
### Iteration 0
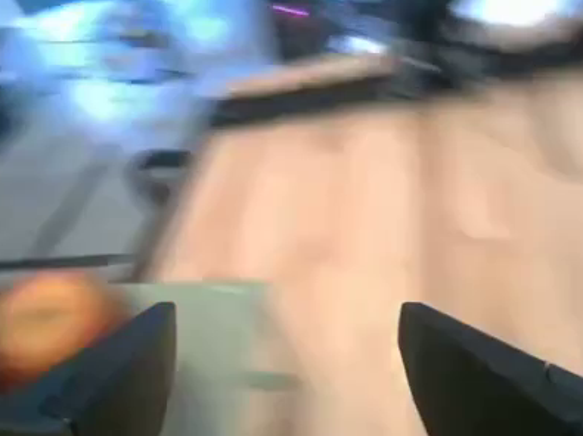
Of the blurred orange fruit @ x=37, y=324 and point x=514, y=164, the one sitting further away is point x=514, y=164.

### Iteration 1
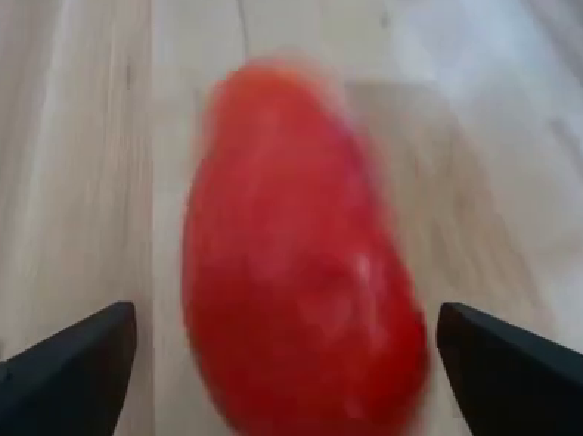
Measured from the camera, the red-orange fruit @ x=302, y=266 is 0.107 m away.
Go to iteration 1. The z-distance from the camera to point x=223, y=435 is 0.128 m.

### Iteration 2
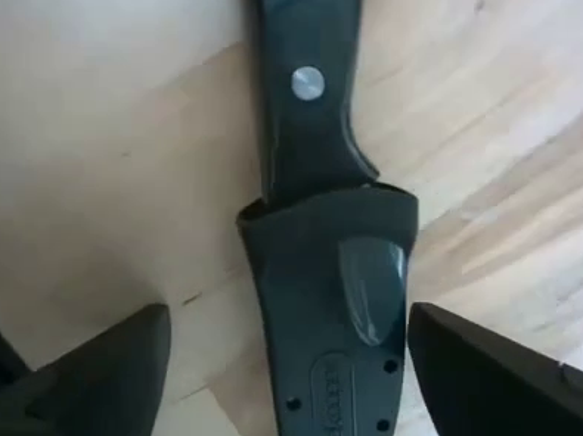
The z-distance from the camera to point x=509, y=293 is 0.111 m.
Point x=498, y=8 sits 0.095 m from the camera.
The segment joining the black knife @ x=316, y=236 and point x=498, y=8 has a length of 0.055 m.
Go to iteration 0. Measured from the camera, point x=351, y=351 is 0.437 m away.
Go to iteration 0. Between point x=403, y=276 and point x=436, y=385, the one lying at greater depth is point x=403, y=276.
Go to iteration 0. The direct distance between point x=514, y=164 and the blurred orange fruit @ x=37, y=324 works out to 0.527 m.
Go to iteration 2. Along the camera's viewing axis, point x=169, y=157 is 0.089 m out.
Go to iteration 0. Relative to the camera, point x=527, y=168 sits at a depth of 0.557 m.
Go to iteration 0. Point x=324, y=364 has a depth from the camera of 0.433 m.
